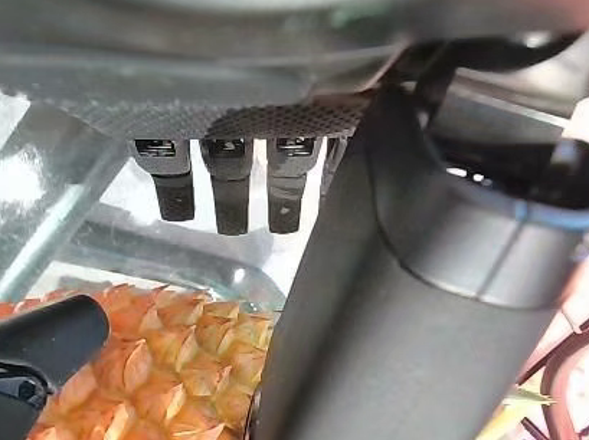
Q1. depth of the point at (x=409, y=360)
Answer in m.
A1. 0.055 m.

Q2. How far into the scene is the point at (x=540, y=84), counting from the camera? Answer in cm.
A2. 5.4 cm.

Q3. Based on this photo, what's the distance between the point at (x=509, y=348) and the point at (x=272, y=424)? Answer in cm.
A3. 4.0 cm.

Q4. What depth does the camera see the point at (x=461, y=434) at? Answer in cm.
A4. 6.2 cm.

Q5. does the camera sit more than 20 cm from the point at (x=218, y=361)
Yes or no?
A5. No.

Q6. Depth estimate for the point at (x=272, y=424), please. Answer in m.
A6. 0.072 m.

